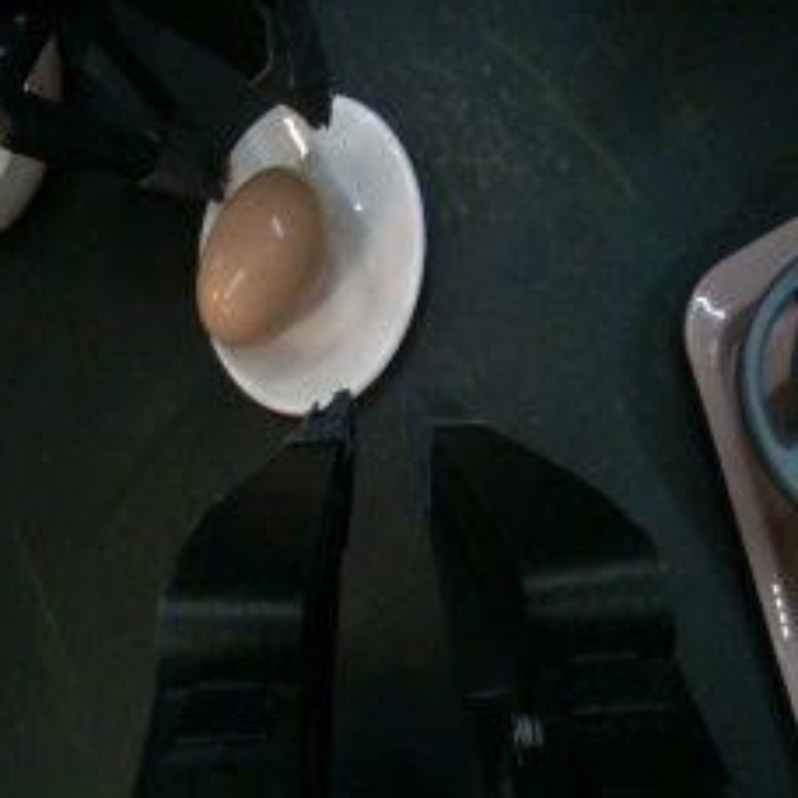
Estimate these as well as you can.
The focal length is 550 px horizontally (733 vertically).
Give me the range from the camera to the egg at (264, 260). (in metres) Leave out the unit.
0.200
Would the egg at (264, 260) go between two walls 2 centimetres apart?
nope
